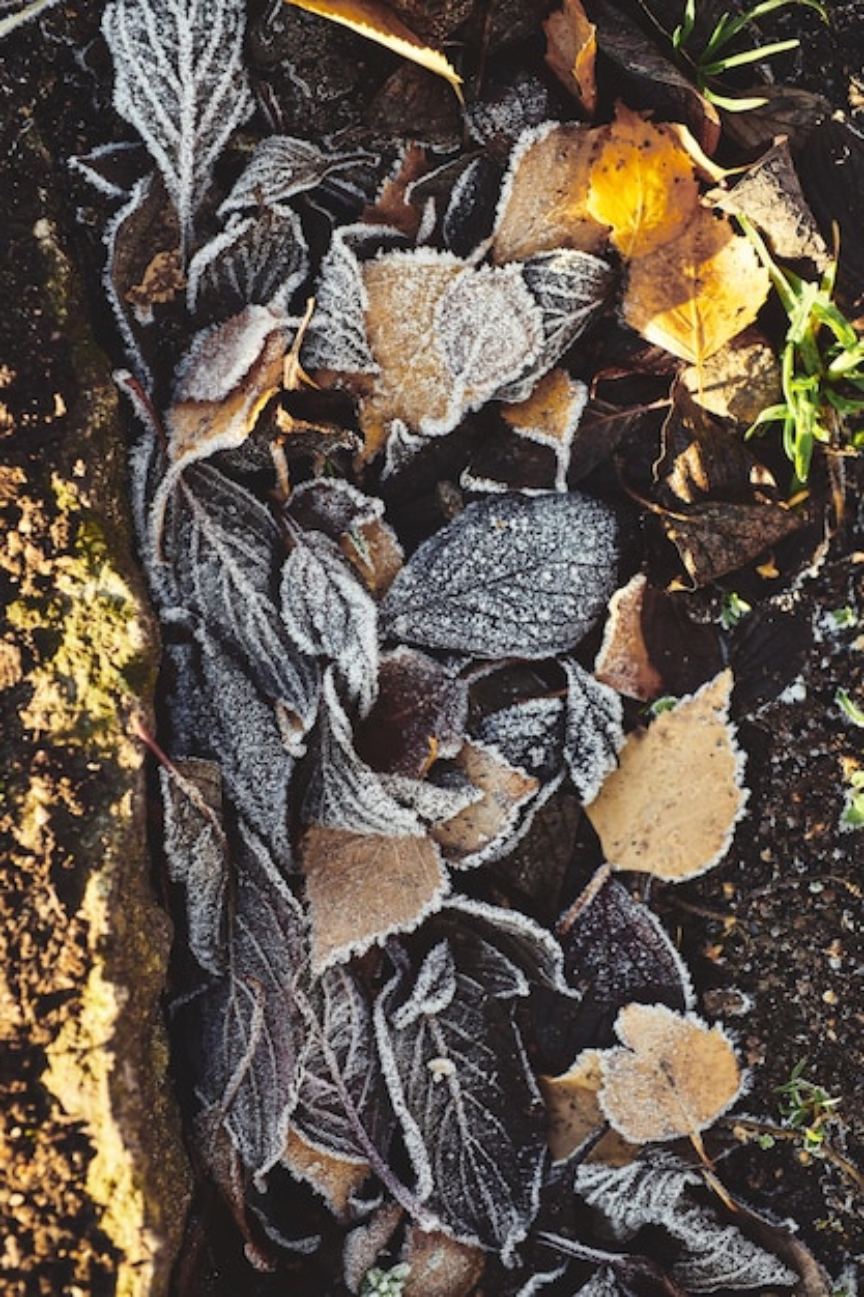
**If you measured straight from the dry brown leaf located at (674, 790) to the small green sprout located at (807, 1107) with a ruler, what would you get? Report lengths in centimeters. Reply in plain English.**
That's roughly 8.7cm.

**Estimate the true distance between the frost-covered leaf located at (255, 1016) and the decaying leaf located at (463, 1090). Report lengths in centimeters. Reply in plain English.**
I get 5.5cm.

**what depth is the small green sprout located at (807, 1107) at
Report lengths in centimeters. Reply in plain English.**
That's 47.2cm.

